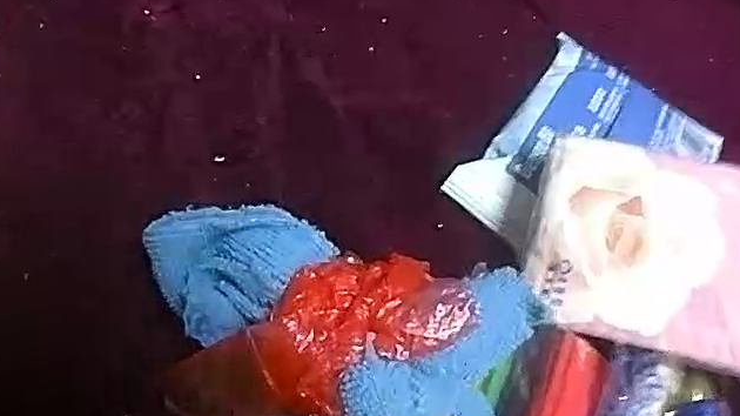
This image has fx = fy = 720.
### Someone sees this photo directly on a screen. Which half, left or right, should they look at to find the blue fuzzy cloth at pixel (224,266)? Format: JSON
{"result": "left"}

### Is the pink tissue pack more likely than the blue fuzzy cloth at pixel (224,266) to fit entirely within the robot hand? Format: JSON
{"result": "no"}

### If every pixel's y were replaced by height minus y, which side would the blue fuzzy cloth at pixel (224,266) land on, left or right? Format: JSON
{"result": "left"}

### Is the arm less likely to bump nearby things while moving the pink tissue pack than while moving the blue fuzzy cloth at pixel (224,266)? Format: JSON
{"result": "no"}

### With col = 1 - int(2 * x / width), which index would the pink tissue pack get, column 0 or column 1? Format: JSON
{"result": "column 0"}

### If an object sitting exactly at the photo's centre swapped places with the pink tissue pack, which way would the pink tissue pack move, right or left? Format: JSON
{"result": "left"}

